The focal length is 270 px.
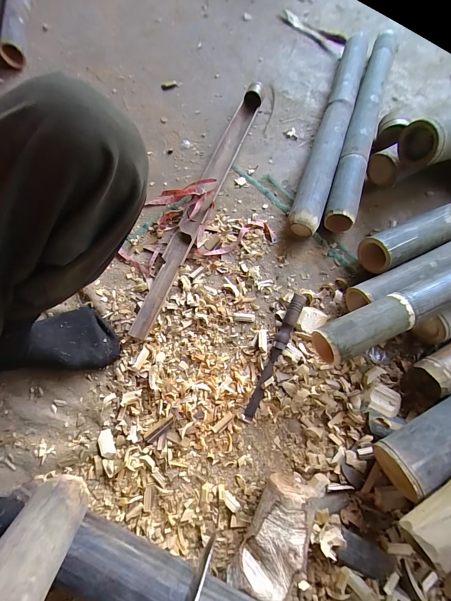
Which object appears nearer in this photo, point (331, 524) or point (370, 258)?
point (331, 524)

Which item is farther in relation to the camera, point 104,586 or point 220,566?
point 220,566

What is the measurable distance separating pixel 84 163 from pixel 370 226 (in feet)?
1.900

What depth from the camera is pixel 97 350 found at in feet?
1.526

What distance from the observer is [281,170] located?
62.7cm

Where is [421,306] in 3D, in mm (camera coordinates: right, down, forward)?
(292, 9, 398)

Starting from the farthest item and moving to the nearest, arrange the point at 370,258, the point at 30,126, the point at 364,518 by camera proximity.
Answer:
the point at 370,258
the point at 364,518
the point at 30,126

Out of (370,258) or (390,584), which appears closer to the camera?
(390,584)

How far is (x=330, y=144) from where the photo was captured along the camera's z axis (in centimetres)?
57.8

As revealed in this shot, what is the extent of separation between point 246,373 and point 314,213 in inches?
13.30

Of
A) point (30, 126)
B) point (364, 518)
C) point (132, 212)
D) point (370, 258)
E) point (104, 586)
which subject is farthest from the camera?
point (370, 258)

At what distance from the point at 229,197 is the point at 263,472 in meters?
0.541

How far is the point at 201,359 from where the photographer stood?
48.5cm

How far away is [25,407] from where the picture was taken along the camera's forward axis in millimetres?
450

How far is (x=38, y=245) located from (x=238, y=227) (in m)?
0.400

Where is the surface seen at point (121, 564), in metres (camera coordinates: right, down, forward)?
(-0.125, 0.318, 0.322)

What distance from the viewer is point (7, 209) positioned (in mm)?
220

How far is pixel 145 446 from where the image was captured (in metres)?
0.436

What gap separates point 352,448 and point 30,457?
521 millimetres

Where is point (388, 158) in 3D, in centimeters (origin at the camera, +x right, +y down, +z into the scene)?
(34.3, -29.9, 56.2)

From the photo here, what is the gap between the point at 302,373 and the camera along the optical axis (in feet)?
1.569

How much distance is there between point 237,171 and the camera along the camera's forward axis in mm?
627

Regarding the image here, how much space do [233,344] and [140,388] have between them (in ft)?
0.594
